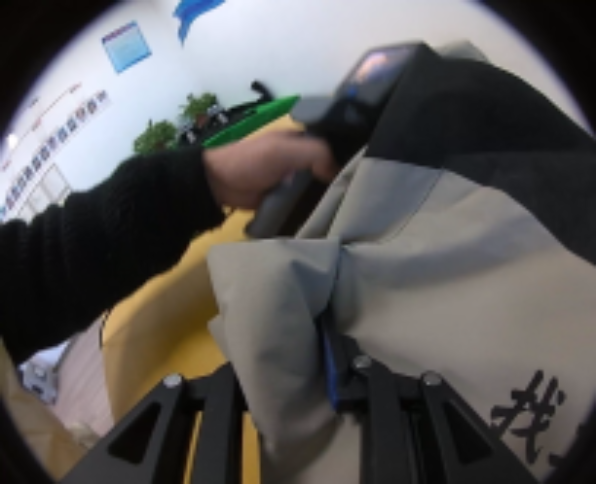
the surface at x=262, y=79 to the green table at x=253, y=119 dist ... 537 mm.
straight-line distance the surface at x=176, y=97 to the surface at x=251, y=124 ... 1503 mm.
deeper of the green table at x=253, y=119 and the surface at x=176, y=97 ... The surface at x=176, y=97.
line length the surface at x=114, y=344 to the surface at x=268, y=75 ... 1611 mm.
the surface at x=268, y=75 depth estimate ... 1159 mm.
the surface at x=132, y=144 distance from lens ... 1541 mm.
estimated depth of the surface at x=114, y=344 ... 240 mm.
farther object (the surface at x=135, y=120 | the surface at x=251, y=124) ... The surface at x=135, y=120.
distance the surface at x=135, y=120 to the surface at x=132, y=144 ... 282 mm.
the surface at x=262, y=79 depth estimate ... 1223 mm.
